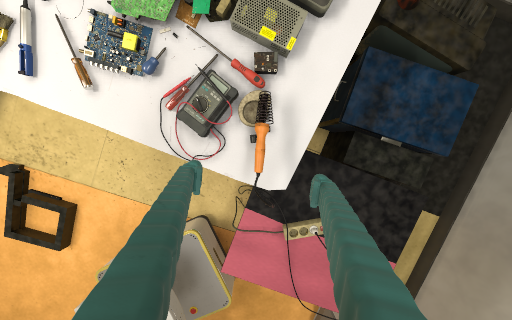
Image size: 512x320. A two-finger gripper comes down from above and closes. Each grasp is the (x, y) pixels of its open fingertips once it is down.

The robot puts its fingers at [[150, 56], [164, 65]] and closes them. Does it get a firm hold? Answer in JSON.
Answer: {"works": true}

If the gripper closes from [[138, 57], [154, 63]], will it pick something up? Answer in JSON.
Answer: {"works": false, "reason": "finger_hits_object"}

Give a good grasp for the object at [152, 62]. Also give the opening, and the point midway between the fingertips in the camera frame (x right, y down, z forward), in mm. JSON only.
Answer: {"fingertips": [[145, 58], [164, 70]], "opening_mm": 55, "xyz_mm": [-264, -249, 494]}

